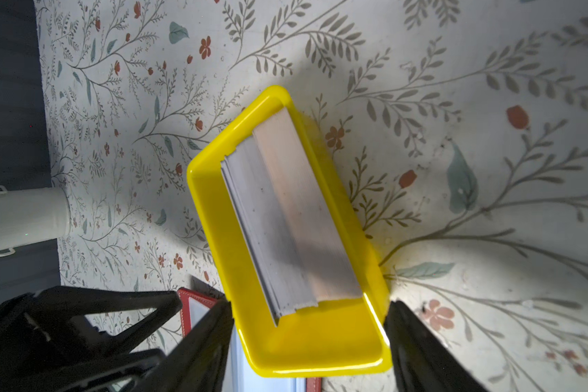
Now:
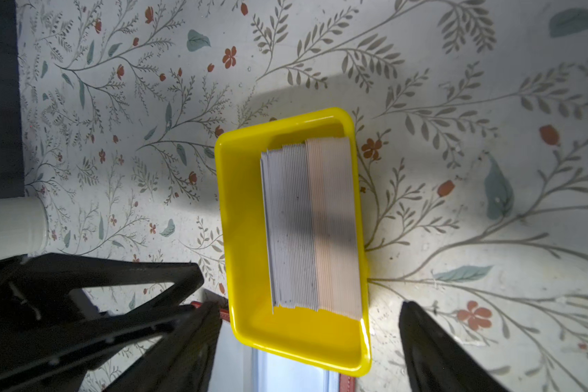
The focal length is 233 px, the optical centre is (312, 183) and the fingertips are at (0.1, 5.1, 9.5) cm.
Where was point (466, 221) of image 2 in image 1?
[428, 214]
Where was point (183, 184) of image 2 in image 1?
[171, 175]
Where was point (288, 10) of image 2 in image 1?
out of view
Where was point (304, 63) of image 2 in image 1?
[270, 50]
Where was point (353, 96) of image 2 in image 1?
[316, 82]
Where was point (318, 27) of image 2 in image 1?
[282, 10]
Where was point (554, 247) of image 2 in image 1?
[521, 245]
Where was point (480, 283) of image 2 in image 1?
[443, 282]
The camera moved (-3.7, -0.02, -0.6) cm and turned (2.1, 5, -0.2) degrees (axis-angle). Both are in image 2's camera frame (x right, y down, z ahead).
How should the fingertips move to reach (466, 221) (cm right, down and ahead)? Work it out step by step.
Match in image 1: (428, 214)
Lens distortion: small
Corrected for the turn = (428, 214) rotated by (-2.1, -5, 0.2) degrees = (404, 222)
Parallax in x = 404 − 466 = -62 px
Pixels from centre = 404 − 312 = 92 px
Depth = (focal length × move right − pixels from centre × move ahead) / parallax = (233 × (-3.7) − 92 × (-0.6)) / (-62) = (-862.1 − (-55.2)) / (-62) = -806.9 / (-62) = 13.0 cm
Right of the camera ≈ 8.7 cm
Down from the camera ≈ 2.0 cm
From the fingertips = (right, down, depth) − fingertips = (8.7, 2.0, 13.0) − (0.1, 5.1, 9.5) = (8.6, -3.1, 3.5) cm
Would closing now pinch that exact spot? no
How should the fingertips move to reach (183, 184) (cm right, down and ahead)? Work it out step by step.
Match in image 1: (171, 175)
Lens distortion: small
Corrected for the turn = (171, 175) rotated by (-2.1, -5, 0.2) degrees = (142, 183)
Parallax in x = 142 − 183 = -41 px
Pixels from centre = 142 − 312 = -170 px
Depth = (focal length × move right − pixels from centre × move ahead) / parallax = (233 × (-3.7) − (-170) × (-0.6)) / (-41) = (-862.1 − 102) / (-41) = -964.1 / (-41) = 23.5 cm
Right of the camera = (x − centre x) × depth / focal length = (183 − 312) × 23.5 / 233 = -13.0 cm
Down from the camera = (y − centre y) × depth / focal length = (184 − 183) × 23.5 / 233 = 0.1 cm
From the fingertips = (right, down, depth) − fingertips = (-13.0, 0.1, 23.5) − (0.1, 5.1, 9.5) = (-13.1, -5.0, 14.0) cm
Would closing now pinch that exact spot? no
